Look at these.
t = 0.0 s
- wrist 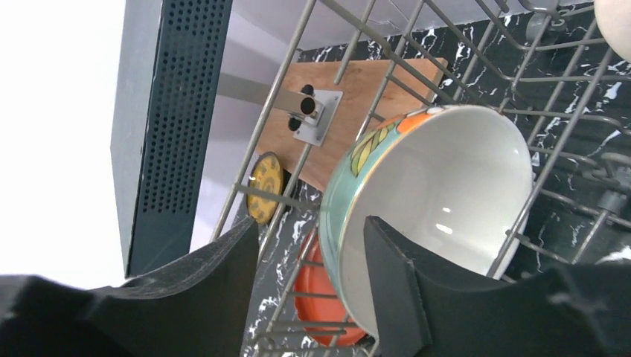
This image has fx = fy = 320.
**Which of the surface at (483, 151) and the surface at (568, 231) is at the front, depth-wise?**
The surface at (483, 151).

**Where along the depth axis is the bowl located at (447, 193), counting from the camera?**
Approximately 238 millimeters.

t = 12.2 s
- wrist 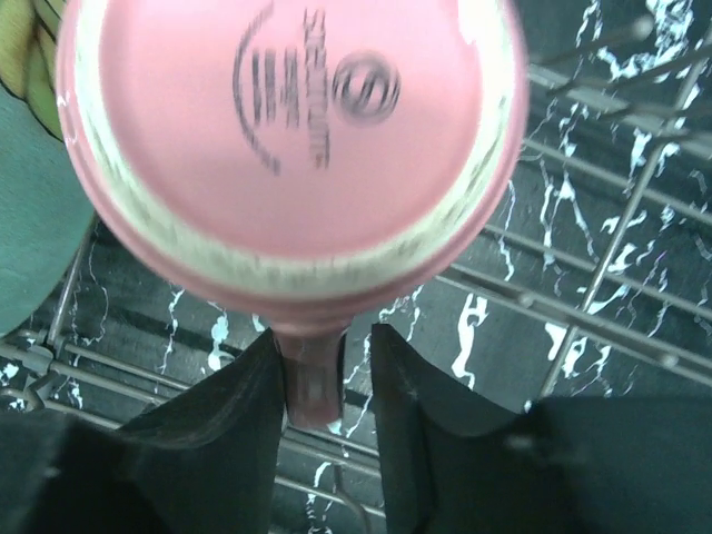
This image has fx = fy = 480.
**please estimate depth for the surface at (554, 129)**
Approximately 246 millimeters.

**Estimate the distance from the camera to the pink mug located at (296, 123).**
Approximately 82 millimeters.

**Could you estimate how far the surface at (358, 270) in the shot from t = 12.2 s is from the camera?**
Approximately 83 millimeters.

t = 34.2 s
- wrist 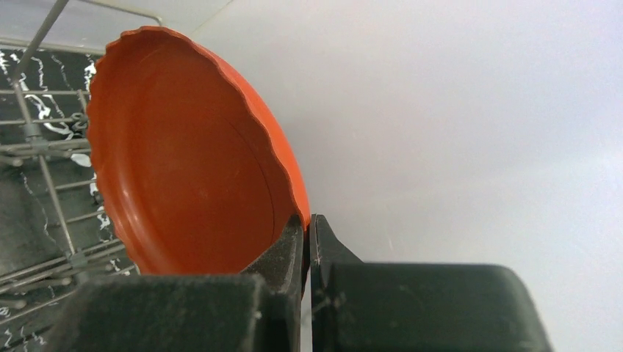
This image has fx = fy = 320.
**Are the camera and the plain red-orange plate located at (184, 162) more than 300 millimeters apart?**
No.

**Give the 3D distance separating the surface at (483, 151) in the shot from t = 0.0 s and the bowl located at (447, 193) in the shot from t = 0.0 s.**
Approximately 40 millimeters.

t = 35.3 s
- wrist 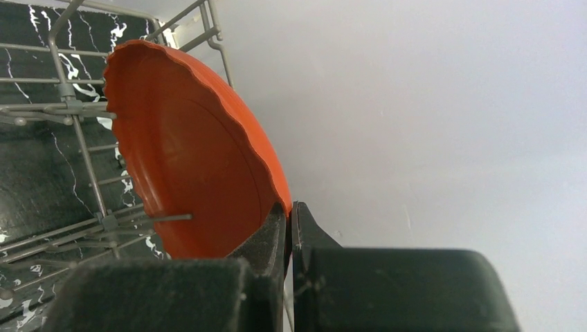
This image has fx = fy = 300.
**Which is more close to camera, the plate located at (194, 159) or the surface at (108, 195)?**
The plate located at (194, 159).

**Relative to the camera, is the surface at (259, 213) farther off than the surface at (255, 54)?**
No.

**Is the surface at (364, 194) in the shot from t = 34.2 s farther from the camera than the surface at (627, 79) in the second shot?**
Yes.

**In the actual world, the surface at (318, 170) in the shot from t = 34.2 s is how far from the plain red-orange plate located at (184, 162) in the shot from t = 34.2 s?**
Approximately 170 millimeters.

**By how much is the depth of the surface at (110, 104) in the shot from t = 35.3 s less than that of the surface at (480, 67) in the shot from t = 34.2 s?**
44 millimeters.

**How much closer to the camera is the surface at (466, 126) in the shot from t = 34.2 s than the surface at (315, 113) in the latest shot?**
80 millimeters.

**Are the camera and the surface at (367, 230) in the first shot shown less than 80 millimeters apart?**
No.

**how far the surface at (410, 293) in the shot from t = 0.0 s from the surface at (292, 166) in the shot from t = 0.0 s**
Approximately 532 millimeters.

